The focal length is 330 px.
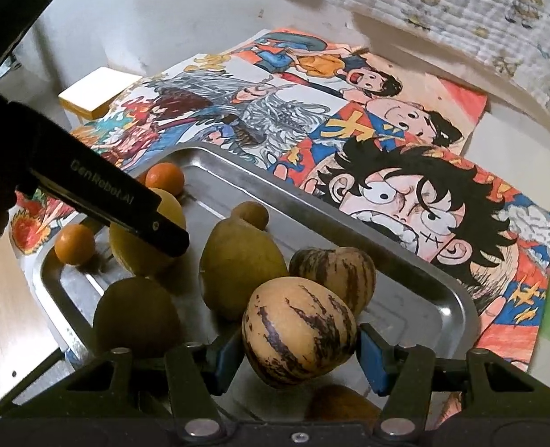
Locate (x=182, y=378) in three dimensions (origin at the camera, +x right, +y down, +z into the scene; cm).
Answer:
(-2.4, 3.8, 7.4)

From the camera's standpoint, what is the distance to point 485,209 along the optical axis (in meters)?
0.263

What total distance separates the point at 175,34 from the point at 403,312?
84.1cm

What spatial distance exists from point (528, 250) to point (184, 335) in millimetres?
284

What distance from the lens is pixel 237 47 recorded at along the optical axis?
1.638 feet

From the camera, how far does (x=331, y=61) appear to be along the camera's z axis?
444mm

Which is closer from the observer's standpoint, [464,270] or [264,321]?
[264,321]

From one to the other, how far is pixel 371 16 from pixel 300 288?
0.396 m

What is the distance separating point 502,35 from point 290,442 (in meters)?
0.443

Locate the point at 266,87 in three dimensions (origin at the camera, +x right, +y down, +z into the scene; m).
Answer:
(-0.012, -0.171, 0.396)

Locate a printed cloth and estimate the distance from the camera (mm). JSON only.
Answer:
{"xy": [498, 1], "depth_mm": 259}

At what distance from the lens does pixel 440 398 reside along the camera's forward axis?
152 millimetres

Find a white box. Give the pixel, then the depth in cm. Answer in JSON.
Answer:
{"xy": [96, 90], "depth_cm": 96.0}

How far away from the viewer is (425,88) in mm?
403

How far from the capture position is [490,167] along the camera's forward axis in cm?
30.8

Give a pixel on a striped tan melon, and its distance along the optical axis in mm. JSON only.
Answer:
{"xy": [299, 329], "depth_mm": 116}

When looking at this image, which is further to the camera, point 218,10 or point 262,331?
point 218,10

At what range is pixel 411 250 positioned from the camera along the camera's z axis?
241mm

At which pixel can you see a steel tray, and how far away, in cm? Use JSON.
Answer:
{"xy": [452, 300], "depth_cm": 20.2}

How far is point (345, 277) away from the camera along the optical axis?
17.8cm

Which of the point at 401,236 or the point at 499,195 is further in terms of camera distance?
the point at 499,195
